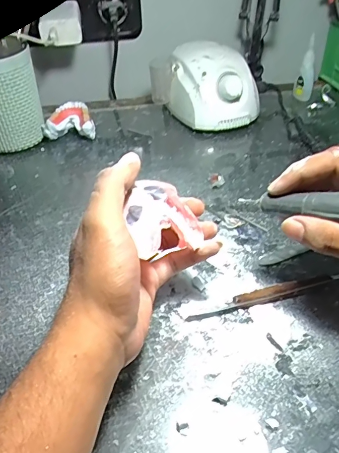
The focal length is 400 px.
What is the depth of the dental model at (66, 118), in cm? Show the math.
Edge pixels: (42, 125), (95, 125)
True size: about 7.1 cm
Size in pixels = 95 - 42 = 53 px
Depth = focal length * true size / size in pixels = 400 * 7.1 / 53 = 53.6 cm
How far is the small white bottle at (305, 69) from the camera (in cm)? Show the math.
Edge pixels: (314, 34), (298, 100)
True size: about 10.4 cm
Size in pixels = sqrt((314 - 298)^2 + (100 - 34)^2) = 68 px
Depth = focal length * true size / size in pixels = 400 * 10.4 / 68 = 61.2 cm
